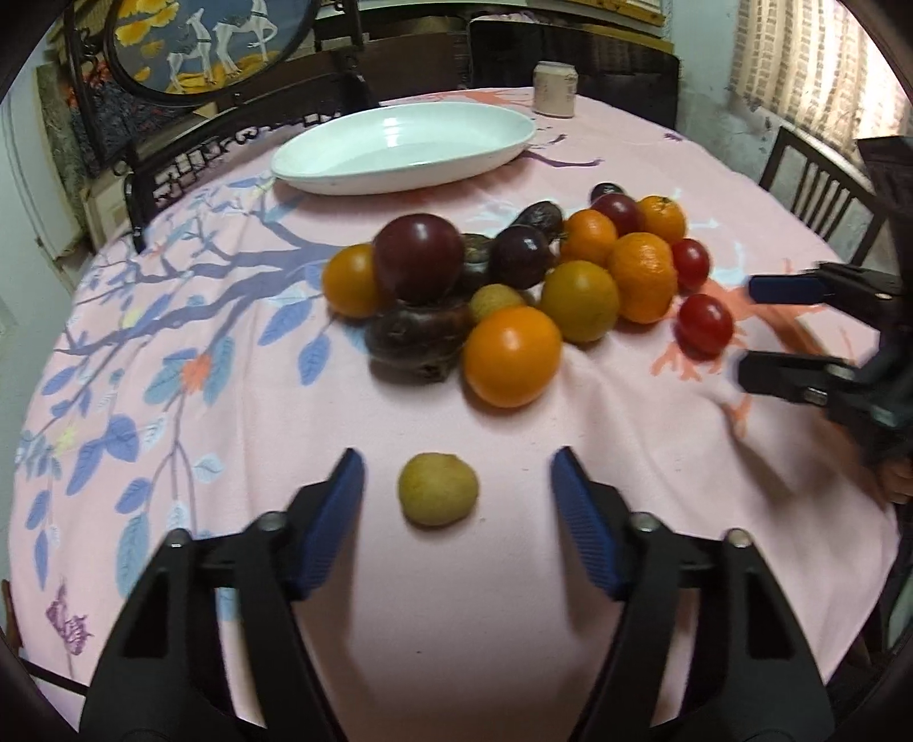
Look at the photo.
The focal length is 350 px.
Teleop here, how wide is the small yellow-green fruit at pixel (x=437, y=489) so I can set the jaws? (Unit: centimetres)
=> 2.7 centimetres
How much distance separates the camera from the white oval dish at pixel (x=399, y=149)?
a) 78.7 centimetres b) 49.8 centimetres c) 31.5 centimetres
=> c
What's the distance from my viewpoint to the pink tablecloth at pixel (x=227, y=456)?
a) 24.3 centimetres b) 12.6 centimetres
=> b
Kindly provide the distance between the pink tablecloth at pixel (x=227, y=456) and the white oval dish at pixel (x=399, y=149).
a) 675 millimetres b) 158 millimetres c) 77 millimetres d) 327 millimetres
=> d
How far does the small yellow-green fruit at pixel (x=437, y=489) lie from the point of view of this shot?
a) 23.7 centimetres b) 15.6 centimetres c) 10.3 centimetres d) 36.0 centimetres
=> c
